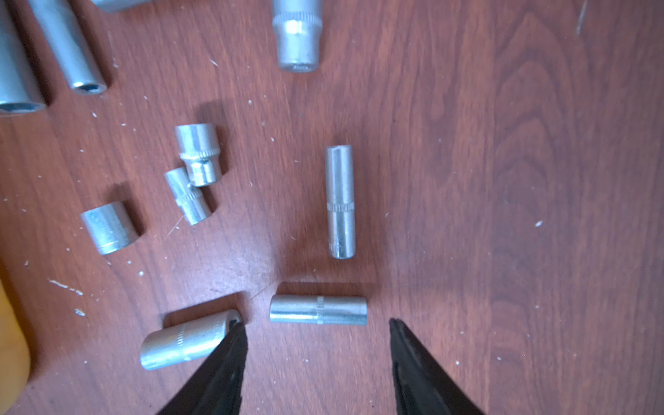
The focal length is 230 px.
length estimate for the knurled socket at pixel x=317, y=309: 46mm
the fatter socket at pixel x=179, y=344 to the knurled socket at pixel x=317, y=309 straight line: 68mm
